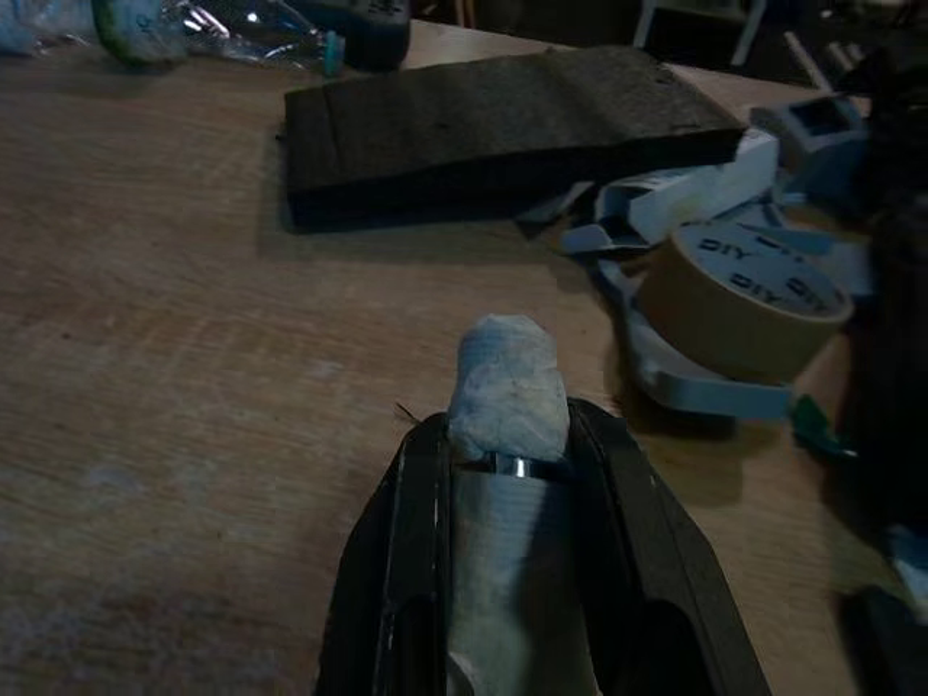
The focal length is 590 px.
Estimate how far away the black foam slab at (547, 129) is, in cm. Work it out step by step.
True size ≈ 21.8 cm
Endpoints: (283, 168), (717, 105)
Size in pixels = √((717 - 283)² + (168 - 105)²) = 439 px
Depth = focal length · true size / size in pixels = 590 · 21.8 / 439 = 29.3 cm
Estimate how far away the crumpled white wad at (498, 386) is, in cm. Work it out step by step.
True size ≈ 1.9 cm
Endpoints: (455, 385), (564, 389)
Size in pixels = √((564 - 455)² + (389 - 385)²) = 109 px
Depth = focal length · true size / size in pixels = 590 · 1.9 / 109 = 10.3 cm
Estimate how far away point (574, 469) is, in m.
0.094
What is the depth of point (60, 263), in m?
0.249
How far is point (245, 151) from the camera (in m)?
0.338
